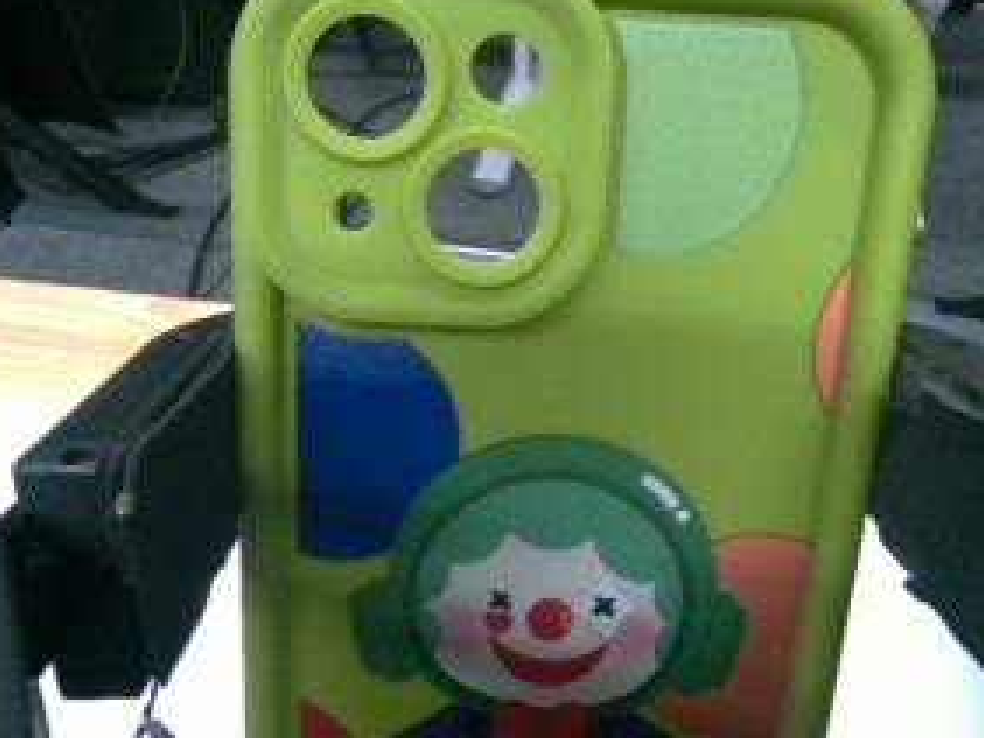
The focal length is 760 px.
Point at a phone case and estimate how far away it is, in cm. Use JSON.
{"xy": [562, 400], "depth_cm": 8.1}
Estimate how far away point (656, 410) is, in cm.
8.1
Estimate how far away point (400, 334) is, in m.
0.08
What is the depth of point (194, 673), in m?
0.30
